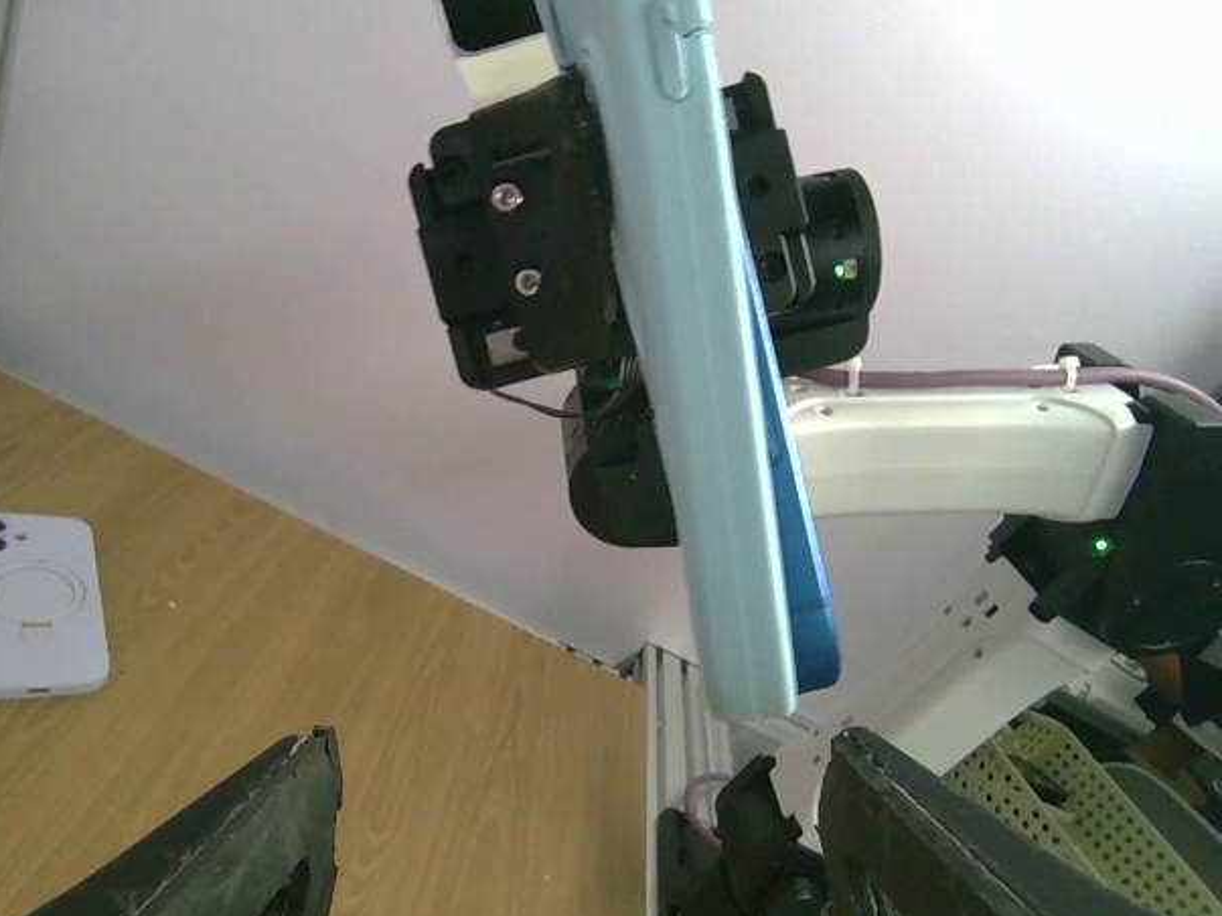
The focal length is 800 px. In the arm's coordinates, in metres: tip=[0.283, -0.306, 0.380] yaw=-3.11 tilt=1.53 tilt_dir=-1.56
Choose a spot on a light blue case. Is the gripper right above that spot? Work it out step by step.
Light blue case: pixel (643, 51)
Going straight down, the gripper lands: below the image
Gap right in the image ≈ -0.028 m
Gap up in the image ≈ 0.040 m
Image right, in the arm's axes = (cos(yaw), sin(yaw)) = (cos(-3.11), sin(-3.11)) = (-1.000, -0.032)
Image up, in the arm's axes = (-sin(yaw), cos(yaw)) = (0.032, -1.000)
Move = gap right × image right + gap up × image up = -0.028 × (-1.000, -0.032) + 0.040 × (0.032, -1.000) = (0.029, -0.039) m
Target = tip + move = (0.283, -0.306) + (0.029, -0.039) = (0.312, -0.345) m
Length of the move = √(0.029² + (-0.039)²) = 0.049 m
Lined up (within 0.02 m)? 0.049 ≥ 0.02, so no
